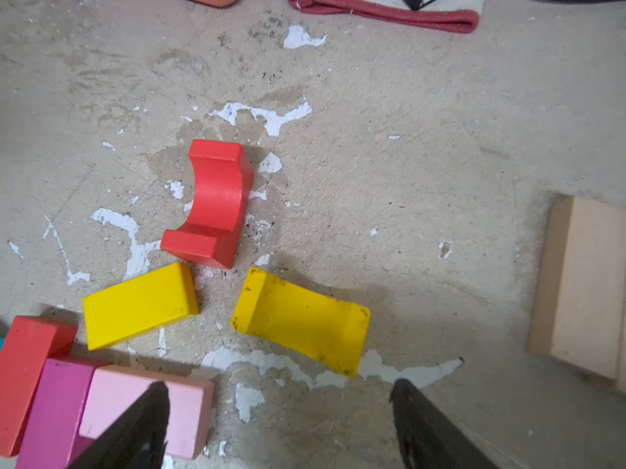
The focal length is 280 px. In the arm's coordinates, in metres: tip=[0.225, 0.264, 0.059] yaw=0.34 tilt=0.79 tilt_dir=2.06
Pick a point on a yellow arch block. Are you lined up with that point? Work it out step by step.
Yellow arch block: pixel (321, 326)
Spot straight below the gripper: (289, 377)
Error right in the image ≈ 0.017 m
Error up in the image ≈ 0.022 m
Image right, in the arm's axes = (cos(yaw), sin(yaw)) = (cos(0.34), sin(0.34)) = (0.943, 0.333)
Image up, in the arm's axes = (-sin(yaw), cos(yaw)) = (-0.333, 0.943)
Move = error right · image right + error up · image up = 0.017 · (0.943, 0.333) + 0.022 · (-0.333, 0.943) = (0.009, 0.026) m
Goal = tip + move = (0.225, 0.264) + (0.009, 0.026) = (0.234, 0.290) m
Length of the move = √(0.009² + 0.026²) = 0.028 m
Lined up (within 0.02 m)? 0.028 ≥ 0.02, so no
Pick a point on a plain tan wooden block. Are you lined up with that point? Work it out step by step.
Plain tan wooden block: pixel (577, 306)
Spot straight below the gripper: (289, 377)
Error right in the image ≈ 0.131 m
Error up in the image ≈ 0.030 m
Image right, in the arm's axes = (cos(yaw), sin(yaw)) = (cos(0.34), sin(0.34)) = (0.943, 0.333)
Image up, in the arm's axes = (-sin(yaw), cos(yaw)) = (-0.333, 0.943)
Move = error right · image right + error up · image up = 0.131 · (0.943, 0.333) + 0.030 · (-0.333, 0.943) = (0.114, 0.072) m
Goal = tip + move = (0.225, 0.264) + (0.114, 0.072) = (0.339, 0.336) m
Length of the move = √(0.114² + 0.072²) = 0.135 m
Lined up (within 0.02 m)? 0.135 ≥ 0.02, so no
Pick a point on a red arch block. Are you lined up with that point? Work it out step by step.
Red arch block: pixel (204, 240)
Spot straight below the gripper: (289, 377)
Error right in the image ≈ -0.039 m
Error up in the image ≈ 0.061 m
Image right, in the arm's axes = (cos(yaw), sin(yaw)) = (cos(0.34), sin(0.34)) = (0.943, 0.333)
Image up, in the arm's axes = (-sin(yaw), cos(yaw)) = (-0.333, 0.943)
Move = error right · image right + error up · image up = -0.039 · (0.943, 0.333) + 0.061 · (-0.333, 0.943) = (-0.057, 0.045) m
Goal = tip + move = (0.225, 0.264) + (-0.057, 0.045) = (0.168, 0.309) m
Length of the move = √((-0.057)² + 0.045²) = 0.073 m
Lined up (within 0.02 m)? 0.073 ≥ 0.02, so no
